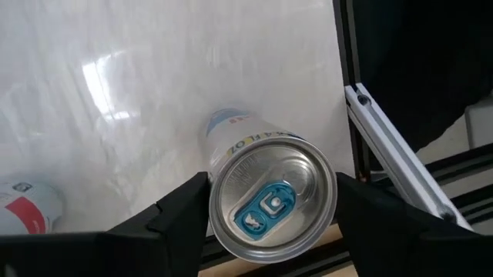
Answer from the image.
Going by the photo, to move the red-and-white can near (x=31, y=204) to where the aluminium beverage can near (x=273, y=201) is, would you go right or left?
[A] left [B] right
[B]

Seen from the camera, does the red-and-white can near (x=31, y=204) appear closer or farther than the aluminium beverage can near (x=273, y=201)?
[A] closer [B] farther
[B]

Down or up in the image: which way moves the gripper away from the red-and-white can near (x=31, y=204)?
[A] up [B] down
[A]

